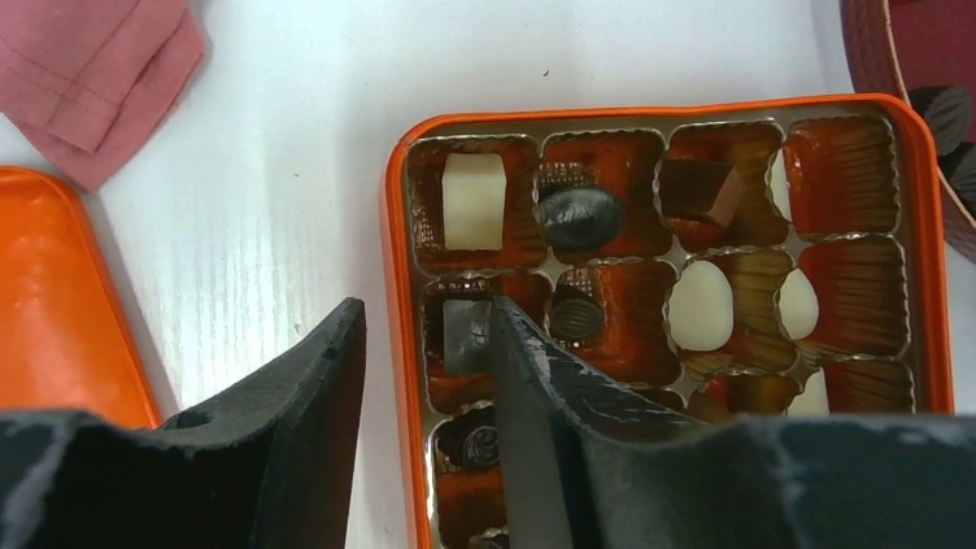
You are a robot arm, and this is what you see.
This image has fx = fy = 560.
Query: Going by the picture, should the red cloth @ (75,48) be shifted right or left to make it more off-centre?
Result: left
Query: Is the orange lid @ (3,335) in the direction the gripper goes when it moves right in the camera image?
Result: no
